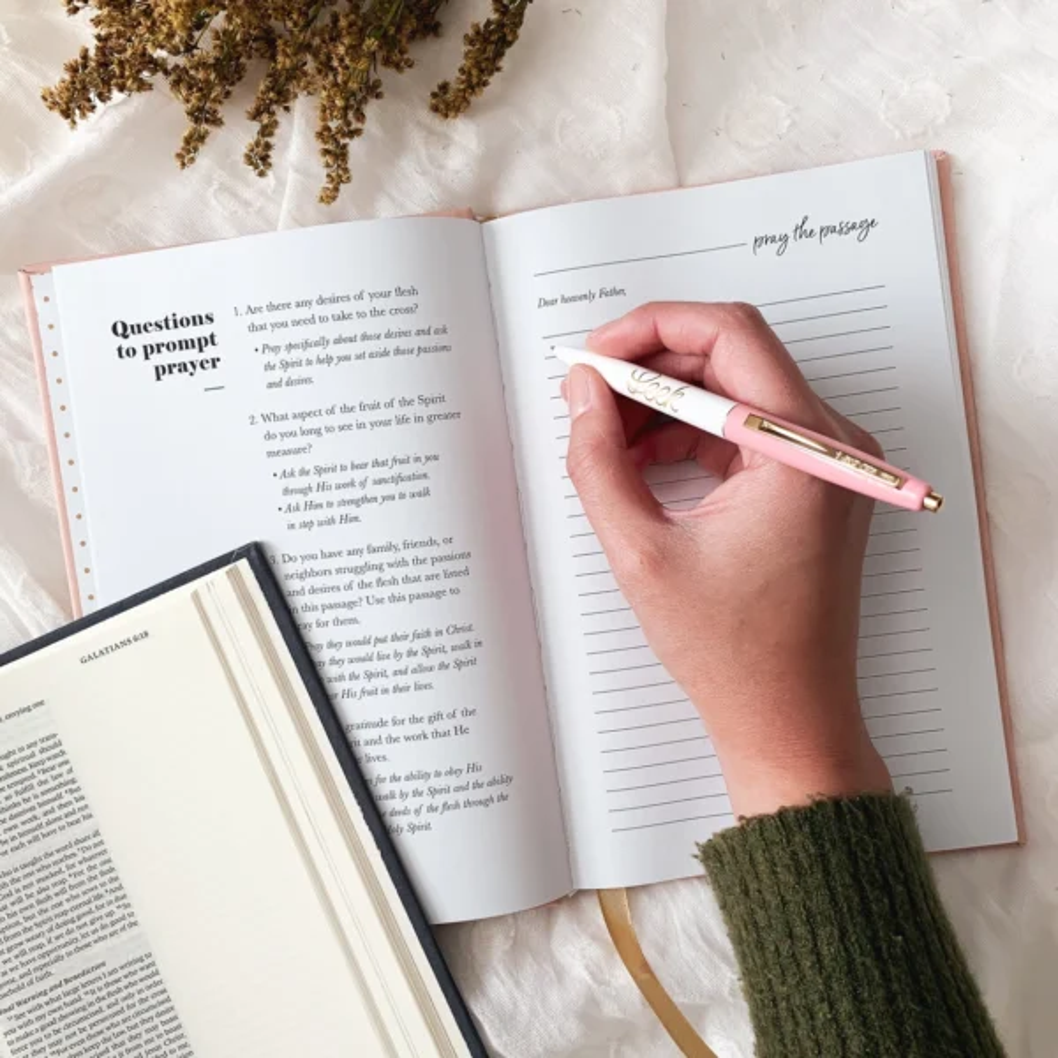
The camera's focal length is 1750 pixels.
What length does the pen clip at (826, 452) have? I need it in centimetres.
5.2 centimeters
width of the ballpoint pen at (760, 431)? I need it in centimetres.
1.2 centimeters
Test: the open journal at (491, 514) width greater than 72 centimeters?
No
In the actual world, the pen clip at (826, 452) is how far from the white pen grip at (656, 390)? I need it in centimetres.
6.5 centimeters
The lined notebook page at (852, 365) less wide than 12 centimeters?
No
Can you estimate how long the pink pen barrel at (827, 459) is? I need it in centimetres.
7.1 centimeters
